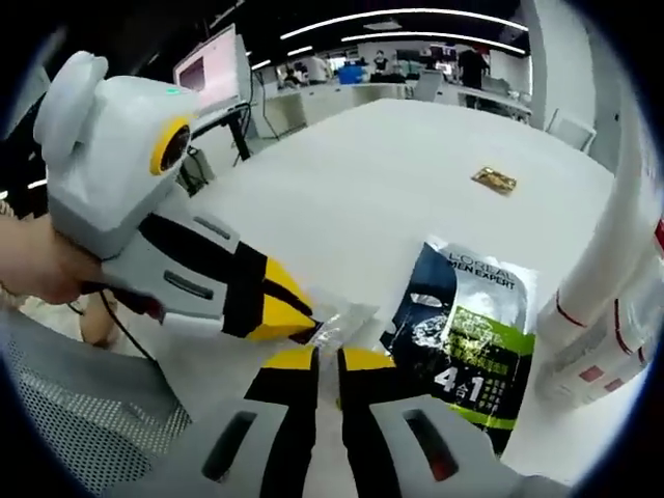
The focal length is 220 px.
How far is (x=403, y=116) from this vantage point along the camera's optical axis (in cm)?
54.4

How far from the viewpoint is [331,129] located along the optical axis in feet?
1.694

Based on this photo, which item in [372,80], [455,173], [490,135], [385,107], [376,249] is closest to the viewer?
[376,249]

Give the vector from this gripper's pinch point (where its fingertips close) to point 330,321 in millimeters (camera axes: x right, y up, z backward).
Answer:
(-10, 5, -24)

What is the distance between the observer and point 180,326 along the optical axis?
8.0cm

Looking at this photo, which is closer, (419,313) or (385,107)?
(419,313)

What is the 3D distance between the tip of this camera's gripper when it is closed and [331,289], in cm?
5.3

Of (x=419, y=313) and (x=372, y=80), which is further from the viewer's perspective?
(x=372, y=80)

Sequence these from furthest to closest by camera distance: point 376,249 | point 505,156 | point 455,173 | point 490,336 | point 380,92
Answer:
point 380,92
point 505,156
point 455,173
point 376,249
point 490,336

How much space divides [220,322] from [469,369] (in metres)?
0.147

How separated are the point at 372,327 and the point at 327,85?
3.146 meters

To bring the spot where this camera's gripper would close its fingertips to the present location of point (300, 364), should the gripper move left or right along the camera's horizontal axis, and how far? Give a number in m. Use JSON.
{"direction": "left", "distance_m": 0.023}

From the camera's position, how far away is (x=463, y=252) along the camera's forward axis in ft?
0.563

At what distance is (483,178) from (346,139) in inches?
11.55

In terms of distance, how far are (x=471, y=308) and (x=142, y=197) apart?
0.204 m

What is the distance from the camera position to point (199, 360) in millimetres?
142

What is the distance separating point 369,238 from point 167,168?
6.92 inches

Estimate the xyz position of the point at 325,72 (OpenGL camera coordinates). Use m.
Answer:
(-0.059, 3.541, -3.298)

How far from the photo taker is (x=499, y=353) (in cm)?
10.2

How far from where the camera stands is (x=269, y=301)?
122 millimetres

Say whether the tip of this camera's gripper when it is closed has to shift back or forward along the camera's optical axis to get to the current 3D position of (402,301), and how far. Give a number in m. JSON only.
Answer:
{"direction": "forward", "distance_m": 0.023}

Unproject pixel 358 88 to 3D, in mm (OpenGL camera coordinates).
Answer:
(347, 1867, -2015)

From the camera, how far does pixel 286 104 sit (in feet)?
10.092

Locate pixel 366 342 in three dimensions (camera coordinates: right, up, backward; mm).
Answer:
(26, -61, -136)

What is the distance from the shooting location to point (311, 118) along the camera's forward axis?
8.422 feet

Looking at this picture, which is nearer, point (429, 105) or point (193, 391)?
point (193, 391)

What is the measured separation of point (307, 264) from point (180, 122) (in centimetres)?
15.6
